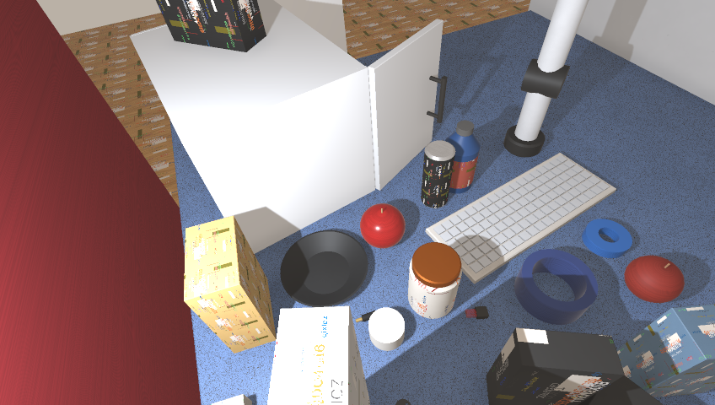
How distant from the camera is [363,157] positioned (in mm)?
685

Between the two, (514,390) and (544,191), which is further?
(544,191)

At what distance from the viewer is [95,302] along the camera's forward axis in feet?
1.946

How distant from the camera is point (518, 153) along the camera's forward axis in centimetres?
79.1

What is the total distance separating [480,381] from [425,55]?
53.6 centimetres

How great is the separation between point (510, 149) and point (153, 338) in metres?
0.846

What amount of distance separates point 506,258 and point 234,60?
56.5 cm

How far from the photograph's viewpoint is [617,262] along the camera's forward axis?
61.7 cm

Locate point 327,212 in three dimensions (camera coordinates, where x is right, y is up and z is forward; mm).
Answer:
(-59, -19, 728)

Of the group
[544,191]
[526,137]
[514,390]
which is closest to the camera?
[514,390]

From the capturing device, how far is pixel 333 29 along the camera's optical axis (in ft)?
3.121

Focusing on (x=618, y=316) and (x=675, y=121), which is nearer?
(x=618, y=316)

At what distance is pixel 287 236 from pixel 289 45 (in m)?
0.346

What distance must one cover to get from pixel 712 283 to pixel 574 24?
18.56 inches

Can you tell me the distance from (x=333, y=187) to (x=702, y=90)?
92.1 cm

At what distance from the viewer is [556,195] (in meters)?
0.701

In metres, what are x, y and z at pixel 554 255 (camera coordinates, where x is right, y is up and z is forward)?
(0.313, -0.084, 0.582)

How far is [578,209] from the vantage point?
67.8 cm

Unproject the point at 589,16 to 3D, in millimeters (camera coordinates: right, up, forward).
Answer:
(681, 545, 1074)

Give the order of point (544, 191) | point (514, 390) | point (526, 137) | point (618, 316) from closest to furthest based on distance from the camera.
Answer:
point (514, 390) < point (618, 316) < point (544, 191) < point (526, 137)

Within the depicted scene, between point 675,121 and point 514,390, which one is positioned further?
point 675,121

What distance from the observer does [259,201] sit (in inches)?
24.04

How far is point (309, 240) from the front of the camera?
673 millimetres
